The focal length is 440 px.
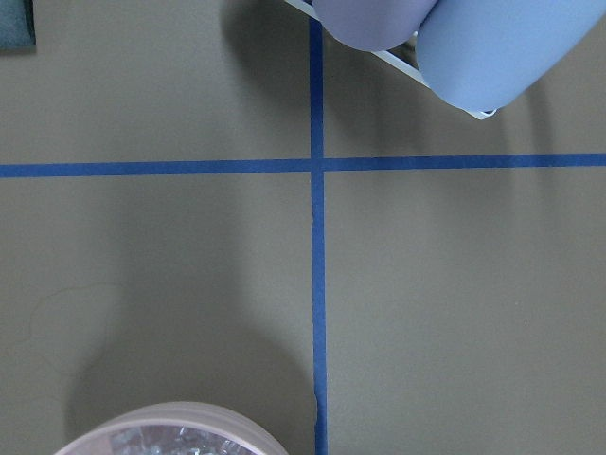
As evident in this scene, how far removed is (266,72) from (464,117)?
157 mm

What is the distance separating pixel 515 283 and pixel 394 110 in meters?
0.166

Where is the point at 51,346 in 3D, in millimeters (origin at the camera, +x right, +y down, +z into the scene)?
(-201, 96, 348)

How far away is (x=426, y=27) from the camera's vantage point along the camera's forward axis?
0.262m

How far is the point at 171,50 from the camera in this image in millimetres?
337

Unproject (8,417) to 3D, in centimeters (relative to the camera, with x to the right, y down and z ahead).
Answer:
(-23.8, 15.4, 35.0)

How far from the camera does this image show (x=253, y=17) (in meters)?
0.336

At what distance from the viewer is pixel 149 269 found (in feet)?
1.131

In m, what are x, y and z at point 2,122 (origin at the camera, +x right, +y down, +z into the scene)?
(-0.235, -0.081, 0.340)

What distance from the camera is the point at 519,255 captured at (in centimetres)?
34.4

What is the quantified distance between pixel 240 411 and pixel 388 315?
0.462 ft

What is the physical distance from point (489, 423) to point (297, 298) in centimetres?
18.3

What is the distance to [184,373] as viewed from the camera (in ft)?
1.143

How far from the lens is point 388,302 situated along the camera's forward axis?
0.346 metres

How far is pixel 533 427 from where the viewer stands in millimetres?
350

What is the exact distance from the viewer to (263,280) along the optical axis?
34.5cm

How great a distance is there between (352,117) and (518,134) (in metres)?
0.129

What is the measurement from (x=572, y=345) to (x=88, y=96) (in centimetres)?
42.8
